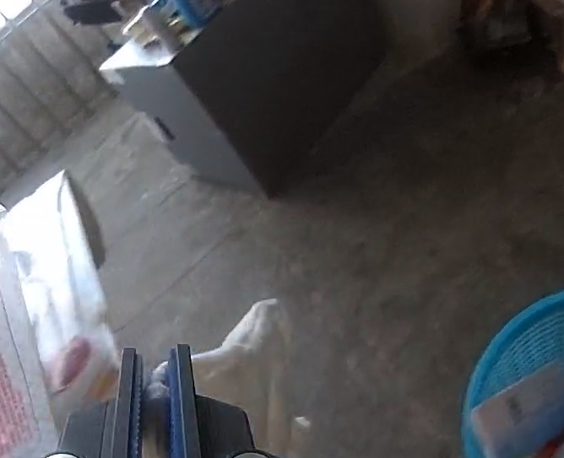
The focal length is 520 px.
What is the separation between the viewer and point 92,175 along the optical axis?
176.4 cm

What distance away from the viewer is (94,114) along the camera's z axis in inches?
88.07

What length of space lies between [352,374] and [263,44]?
69.1 cm

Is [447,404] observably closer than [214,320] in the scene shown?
Yes

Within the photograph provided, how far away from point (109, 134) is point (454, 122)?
4.568ft

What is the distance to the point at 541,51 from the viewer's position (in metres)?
1.036

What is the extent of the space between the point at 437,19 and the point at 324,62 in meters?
0.321

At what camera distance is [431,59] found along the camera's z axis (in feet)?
4.044

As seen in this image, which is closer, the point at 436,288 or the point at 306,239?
the point at 436,288

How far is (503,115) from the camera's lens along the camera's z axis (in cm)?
99.0

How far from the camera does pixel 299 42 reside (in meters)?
1.131

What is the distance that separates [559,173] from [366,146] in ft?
1.464

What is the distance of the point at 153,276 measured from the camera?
119.9 centimetres

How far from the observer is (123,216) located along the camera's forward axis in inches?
57.34

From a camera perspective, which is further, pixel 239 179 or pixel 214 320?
pixel 239 179

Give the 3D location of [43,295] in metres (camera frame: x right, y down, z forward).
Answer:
(-0.225, 0.064, 0.456)

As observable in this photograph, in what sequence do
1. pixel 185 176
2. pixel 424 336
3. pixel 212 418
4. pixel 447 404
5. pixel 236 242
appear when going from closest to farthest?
pixel 212 418 → pixel 447 404 → pixel 424 336 → pixel 236 242 → pixel 185 176

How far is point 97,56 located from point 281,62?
142.2cm

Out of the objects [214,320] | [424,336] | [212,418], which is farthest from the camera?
[214,320]

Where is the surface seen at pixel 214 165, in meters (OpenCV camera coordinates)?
(-0.156, -0.150, 1.216)

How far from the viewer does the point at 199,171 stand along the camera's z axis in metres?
1.318

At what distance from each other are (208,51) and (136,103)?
12.13 inches

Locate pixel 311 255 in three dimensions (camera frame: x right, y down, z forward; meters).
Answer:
(0.057, 0.050, 1.007)
